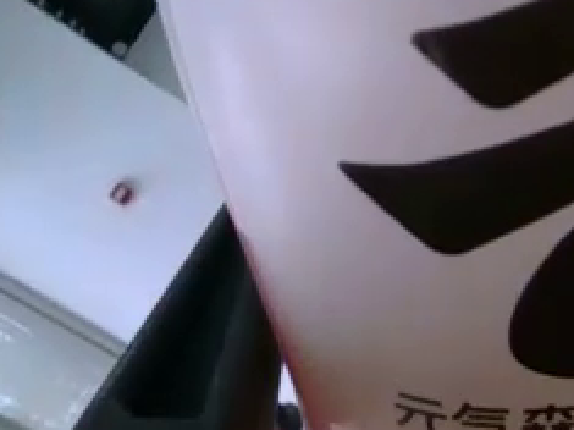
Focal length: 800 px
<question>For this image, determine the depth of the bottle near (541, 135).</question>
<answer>6.0 centimeters.</answer>
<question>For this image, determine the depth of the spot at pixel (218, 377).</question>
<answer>8.9 centimeters.</answer>
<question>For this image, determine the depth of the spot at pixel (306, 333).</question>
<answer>8.5 centimeters.</answer>
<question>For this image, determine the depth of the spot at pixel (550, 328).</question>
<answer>7.1 centimeters.</answer>
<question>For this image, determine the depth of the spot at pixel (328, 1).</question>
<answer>6.0 centimeters.</answer>
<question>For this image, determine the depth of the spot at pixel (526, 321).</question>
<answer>7.1 centimeters.</answer>
